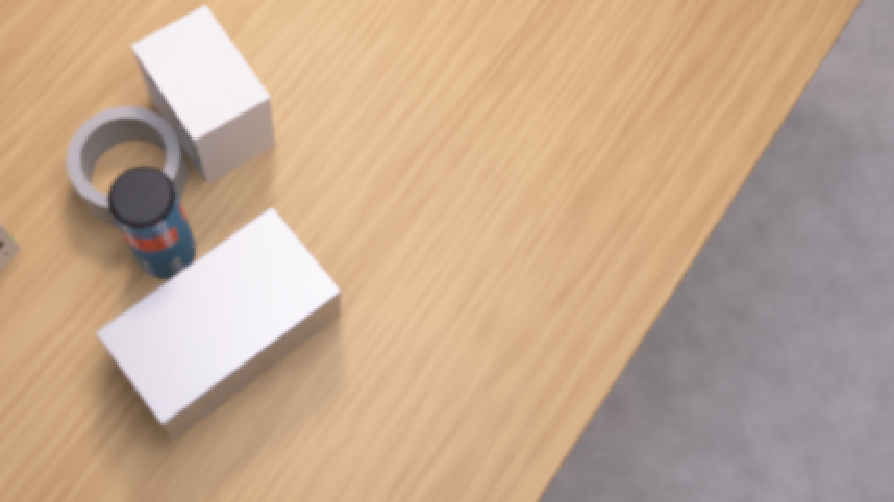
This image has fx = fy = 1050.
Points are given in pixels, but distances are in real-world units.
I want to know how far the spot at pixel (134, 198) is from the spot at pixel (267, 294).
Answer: 5.2 in.
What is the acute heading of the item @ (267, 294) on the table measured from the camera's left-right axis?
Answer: 40 degrees.
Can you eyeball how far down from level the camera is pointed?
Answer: 70 degrees.
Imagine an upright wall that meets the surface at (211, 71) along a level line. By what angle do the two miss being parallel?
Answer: 90 degrees.
